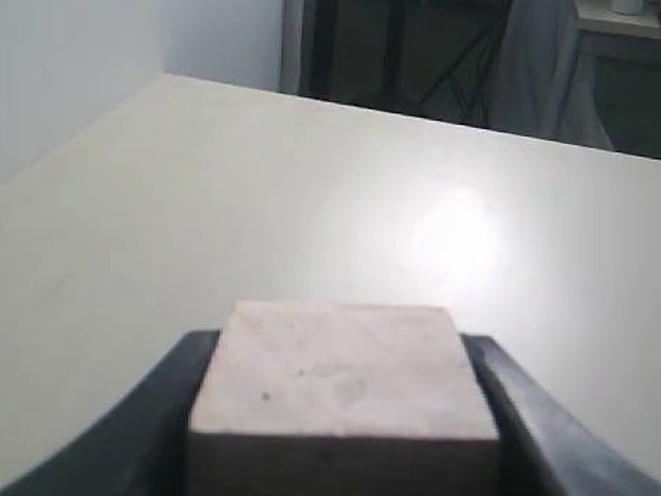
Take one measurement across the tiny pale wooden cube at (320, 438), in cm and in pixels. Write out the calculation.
Physical size ≈ 3.7 cm
Endpoints: (188, 438), (497, 438)
Size in the image = 497 - 188 = 309 px
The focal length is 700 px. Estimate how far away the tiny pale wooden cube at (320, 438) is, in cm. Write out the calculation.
Distance from the camera = focal length × physical size / size in the image = 700 × 3.7 / 309 = 8.4 cm
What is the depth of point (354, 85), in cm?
299.8
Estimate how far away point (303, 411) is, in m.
0.089
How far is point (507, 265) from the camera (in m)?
0.650
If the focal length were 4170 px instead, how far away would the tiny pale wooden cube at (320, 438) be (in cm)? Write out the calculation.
Distance from the camera = focal length × physical size / size in the image = 4170 × 3.7 / 309 = 49.9 cm
